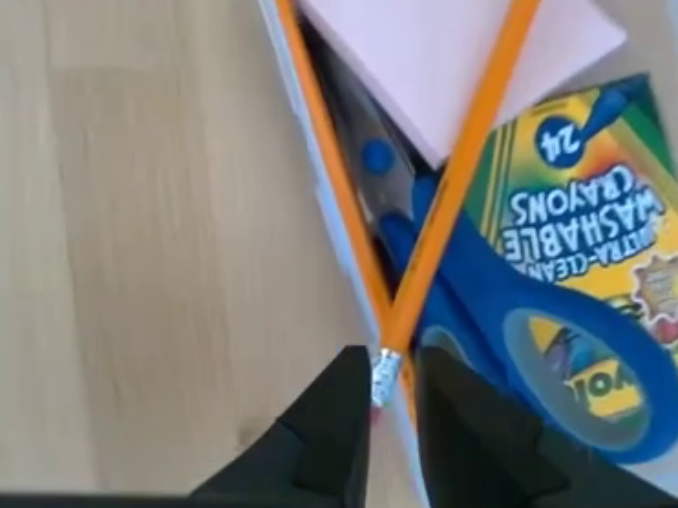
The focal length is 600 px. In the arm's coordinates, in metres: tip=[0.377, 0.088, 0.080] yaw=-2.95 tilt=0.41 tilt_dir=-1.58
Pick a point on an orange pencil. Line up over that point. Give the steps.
Orange pencil: at (448, 201)
Where the gripper would land: (338, 347)
Offset right in the picture ≈ 0.026 m
Offset up in the picture ≈ 0.043 m
Picture right, in the arm's axes = (cos(yaw), sin(yaw)) = (cos(-2.95), sin(-2.95)) = (-0.982, -0.190)
Picture up, in the arm's axes = (-sin(yaw), cos(yaw)) = (0.190, -0.982)
Move = offset right · picture right + offset up · picture up = 0.026 · (-0.982, -0.190) + 0.043 · (0.190, -0.982) = (-0.017, -0.047) m
Goal = tip + move = (0.377, 0.088) + (-0.017, -0.047) = (0.360, 0.041) m
Length of the move = √((-0.017)² + (-0.047)²) = 0.050 m
Lined up before the move (within 0.02 m)? 0.050 ≥ 0.02, so no
